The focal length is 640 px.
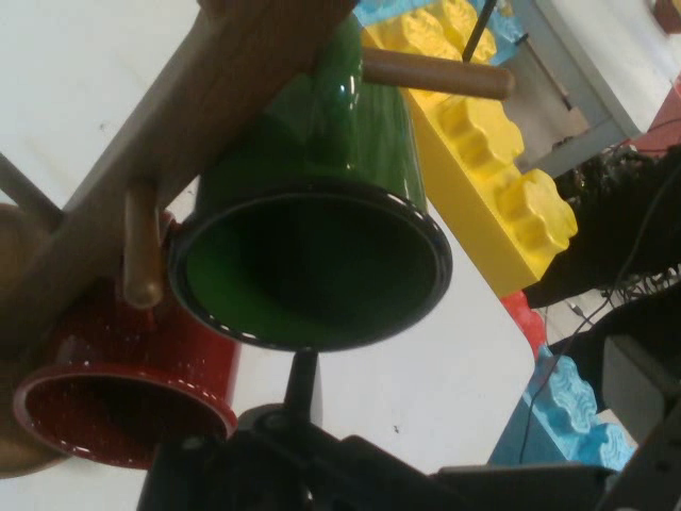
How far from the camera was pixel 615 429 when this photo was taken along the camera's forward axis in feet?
3.728

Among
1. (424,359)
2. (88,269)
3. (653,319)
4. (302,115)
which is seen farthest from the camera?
(653,319)

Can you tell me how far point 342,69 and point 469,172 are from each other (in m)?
0.802

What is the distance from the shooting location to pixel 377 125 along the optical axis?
0.657ft

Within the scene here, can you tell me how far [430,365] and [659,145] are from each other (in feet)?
6.519

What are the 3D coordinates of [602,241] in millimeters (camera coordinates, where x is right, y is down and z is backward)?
(426, -22, -1059)

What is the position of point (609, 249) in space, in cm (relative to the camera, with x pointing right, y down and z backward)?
(43.4, -0.8, -105.3)

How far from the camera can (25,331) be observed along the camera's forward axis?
305 millimetres

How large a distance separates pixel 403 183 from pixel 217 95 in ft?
0.193

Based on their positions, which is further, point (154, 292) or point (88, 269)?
point (88, 269)

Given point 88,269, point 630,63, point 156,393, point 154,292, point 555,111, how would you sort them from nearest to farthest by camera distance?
point 154,292
point 88,269
point 156,393
point 630,63
point 555,111

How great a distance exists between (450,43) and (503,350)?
585 millimetres

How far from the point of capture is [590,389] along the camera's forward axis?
44.51 inches

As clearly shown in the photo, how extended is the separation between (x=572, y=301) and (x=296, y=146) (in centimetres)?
189.5

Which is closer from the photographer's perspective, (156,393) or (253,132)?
(253,132)

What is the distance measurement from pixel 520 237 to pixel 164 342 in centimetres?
77.4

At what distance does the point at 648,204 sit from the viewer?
3.325 ft

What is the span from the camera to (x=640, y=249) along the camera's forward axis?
3.362 feet

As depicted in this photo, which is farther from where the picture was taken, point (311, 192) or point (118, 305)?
point (118, 305)

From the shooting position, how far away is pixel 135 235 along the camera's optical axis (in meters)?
0.177

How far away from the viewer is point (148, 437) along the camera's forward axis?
333mm

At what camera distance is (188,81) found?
0.172 m

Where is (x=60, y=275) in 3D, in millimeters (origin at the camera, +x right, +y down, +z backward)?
(-114, 8, -262)
